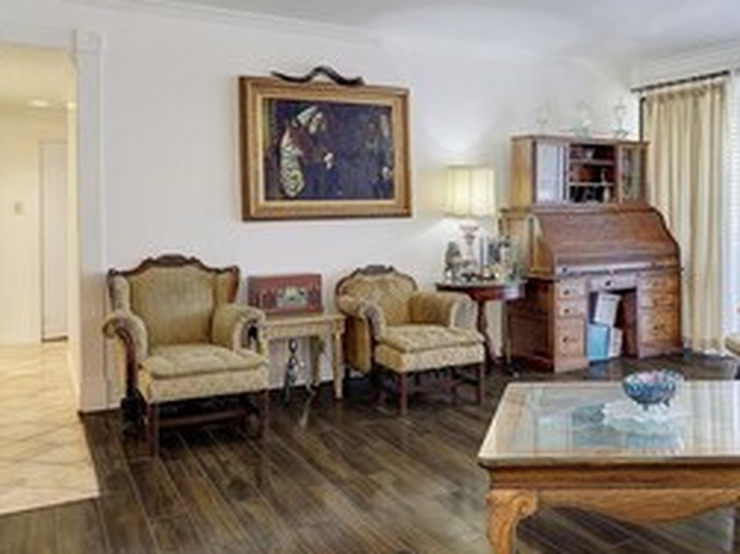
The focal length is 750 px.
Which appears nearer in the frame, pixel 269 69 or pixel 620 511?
pixel 620 511

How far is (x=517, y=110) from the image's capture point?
625 cm

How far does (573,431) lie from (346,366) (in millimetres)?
3183

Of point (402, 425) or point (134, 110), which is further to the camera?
point (134, 110)

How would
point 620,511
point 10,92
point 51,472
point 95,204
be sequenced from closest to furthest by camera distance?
point 620,511 → point 51,472 → point 95,204 → point 10,92

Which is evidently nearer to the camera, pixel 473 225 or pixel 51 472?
pixel 51 472

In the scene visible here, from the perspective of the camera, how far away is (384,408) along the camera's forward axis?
16.2 feet

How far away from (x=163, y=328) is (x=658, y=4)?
3.80 metres

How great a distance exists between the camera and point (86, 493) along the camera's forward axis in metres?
3.86

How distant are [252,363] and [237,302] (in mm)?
1006

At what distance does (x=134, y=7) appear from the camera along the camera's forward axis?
527cm

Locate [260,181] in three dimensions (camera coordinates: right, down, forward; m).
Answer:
(-0.66, -0.67, 5.50)

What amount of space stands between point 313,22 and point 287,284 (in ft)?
6.14

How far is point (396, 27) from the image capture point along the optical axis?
562 cm

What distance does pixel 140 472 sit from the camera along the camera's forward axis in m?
4.10

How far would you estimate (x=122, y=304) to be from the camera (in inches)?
196

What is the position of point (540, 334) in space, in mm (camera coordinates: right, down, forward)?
(1367, 450, 5743)

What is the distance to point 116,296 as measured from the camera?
5.02 meters

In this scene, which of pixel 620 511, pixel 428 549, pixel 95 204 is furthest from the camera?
pixel 95 204

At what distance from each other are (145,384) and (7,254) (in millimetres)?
4963

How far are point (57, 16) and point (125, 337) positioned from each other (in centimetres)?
208

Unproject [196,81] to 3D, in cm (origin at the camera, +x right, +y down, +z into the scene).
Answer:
(-106, -133, 543)

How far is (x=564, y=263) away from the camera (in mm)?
5606
